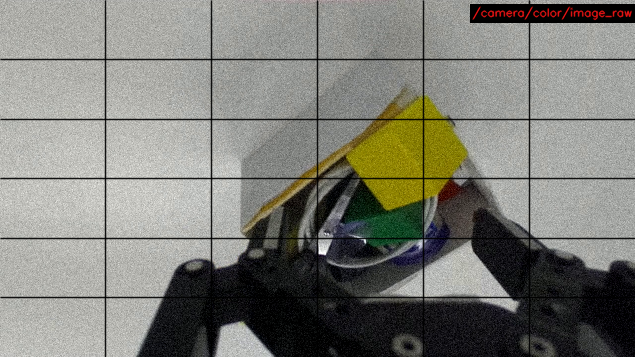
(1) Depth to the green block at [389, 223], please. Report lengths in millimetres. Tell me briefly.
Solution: Somewhere near 276 millimetres.
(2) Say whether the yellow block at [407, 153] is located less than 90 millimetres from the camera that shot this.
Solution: no
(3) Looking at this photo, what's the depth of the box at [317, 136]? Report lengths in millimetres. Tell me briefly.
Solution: It's about 280 millimetres away.
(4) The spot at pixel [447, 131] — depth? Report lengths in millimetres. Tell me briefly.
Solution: Estimated at 223 millimetres.
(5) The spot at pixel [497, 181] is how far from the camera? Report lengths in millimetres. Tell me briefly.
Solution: Looks like 430 millimetres.
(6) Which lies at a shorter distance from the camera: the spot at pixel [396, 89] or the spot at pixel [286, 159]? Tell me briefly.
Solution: Pretty sure it's the spot at pixel [396, 89].
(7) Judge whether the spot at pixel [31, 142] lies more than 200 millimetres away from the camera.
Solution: yes
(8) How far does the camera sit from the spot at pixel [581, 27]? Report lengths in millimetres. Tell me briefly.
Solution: 322 millimetres or so.
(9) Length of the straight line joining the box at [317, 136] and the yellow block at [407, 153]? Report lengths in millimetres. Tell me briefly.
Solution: roughly 96 millimetres
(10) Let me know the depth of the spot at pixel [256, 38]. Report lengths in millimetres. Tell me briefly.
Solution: It's 286 millimetres away.
